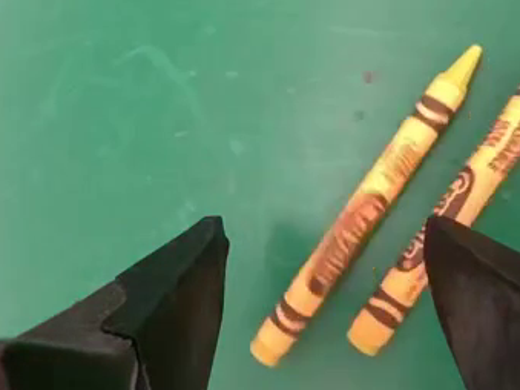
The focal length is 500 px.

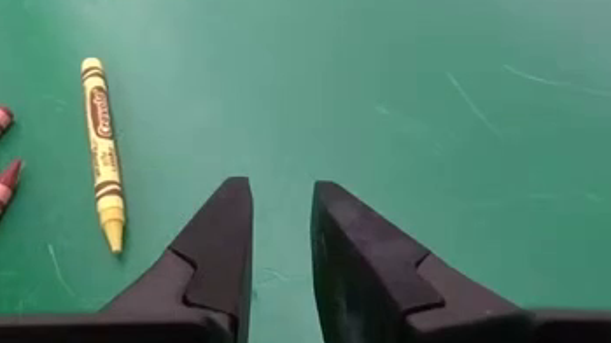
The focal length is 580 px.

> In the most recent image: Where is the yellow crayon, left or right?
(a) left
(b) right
a
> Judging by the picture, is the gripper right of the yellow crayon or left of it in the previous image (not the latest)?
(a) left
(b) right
a
